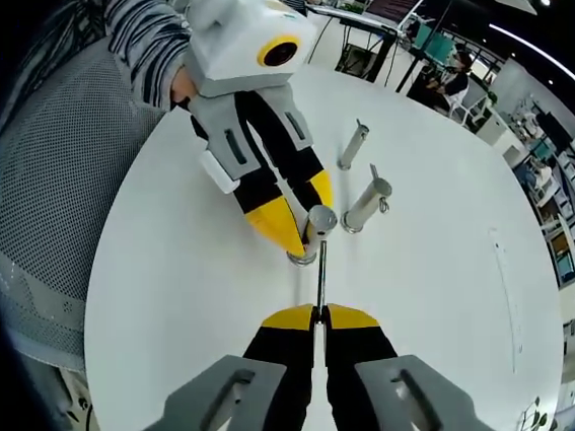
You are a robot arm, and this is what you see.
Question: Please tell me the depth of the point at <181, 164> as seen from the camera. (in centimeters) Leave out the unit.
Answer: 21.7

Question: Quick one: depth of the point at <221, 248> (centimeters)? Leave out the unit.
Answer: 17.9

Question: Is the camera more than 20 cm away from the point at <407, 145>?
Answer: Yes.

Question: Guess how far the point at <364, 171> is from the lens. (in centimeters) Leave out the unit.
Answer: 26.6

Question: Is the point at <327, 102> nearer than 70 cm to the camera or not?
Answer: Yes.

